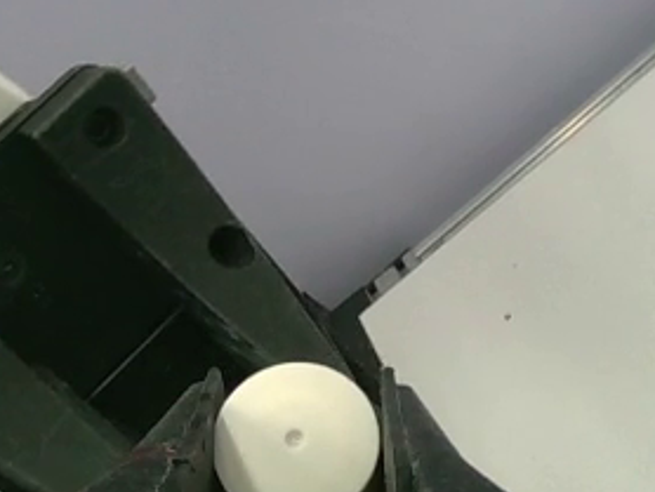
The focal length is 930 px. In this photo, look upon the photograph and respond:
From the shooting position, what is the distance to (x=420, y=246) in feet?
2.401

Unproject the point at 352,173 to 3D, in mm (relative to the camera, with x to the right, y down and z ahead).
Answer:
(19, -56, 714)

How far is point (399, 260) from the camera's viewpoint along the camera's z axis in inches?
29.36

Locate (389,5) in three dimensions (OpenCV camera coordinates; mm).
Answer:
(44, -166, 649)

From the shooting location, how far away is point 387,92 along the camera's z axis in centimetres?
68.4

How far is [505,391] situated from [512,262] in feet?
0.338

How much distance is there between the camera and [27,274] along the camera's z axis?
18.2 centimetres

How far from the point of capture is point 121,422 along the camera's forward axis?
196 mm

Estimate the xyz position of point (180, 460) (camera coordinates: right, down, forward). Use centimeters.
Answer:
(-1.7, 2.5, 10.9)

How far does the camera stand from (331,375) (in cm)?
12.9

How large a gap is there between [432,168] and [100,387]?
0.561 metres

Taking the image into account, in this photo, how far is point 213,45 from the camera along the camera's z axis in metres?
0.629

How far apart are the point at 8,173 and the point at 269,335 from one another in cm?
5.9

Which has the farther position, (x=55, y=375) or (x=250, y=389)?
(x=55, y=375)

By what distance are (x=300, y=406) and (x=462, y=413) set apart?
1.588 feet

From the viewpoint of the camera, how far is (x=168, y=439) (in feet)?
0.384

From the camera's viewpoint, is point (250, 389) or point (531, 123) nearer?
point (250, 389)

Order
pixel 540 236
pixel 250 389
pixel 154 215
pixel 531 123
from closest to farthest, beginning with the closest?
1. pixel 250 389
2. pixel 154 215
3. pixel 540 236
4. pixel 531 123

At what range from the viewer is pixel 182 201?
0.177 m

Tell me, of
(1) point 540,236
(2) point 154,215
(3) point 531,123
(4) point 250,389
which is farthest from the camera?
(3) point 531,123

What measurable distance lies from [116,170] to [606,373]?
16.97 inches

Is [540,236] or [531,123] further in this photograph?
[531,123]

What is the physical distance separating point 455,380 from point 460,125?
20.9 cm
